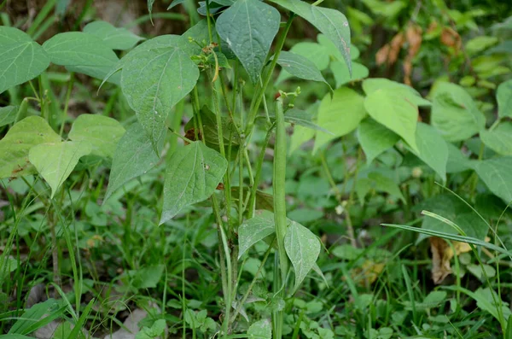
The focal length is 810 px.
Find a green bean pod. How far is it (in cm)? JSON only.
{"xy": [279, 186], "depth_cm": 70.7}
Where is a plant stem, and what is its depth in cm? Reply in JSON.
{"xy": [267, 78], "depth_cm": 71.5}
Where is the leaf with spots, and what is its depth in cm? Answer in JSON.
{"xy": [156, 83], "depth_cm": 67.7}
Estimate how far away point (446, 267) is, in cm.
98.9
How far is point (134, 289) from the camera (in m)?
0.91
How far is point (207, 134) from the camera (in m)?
0.78
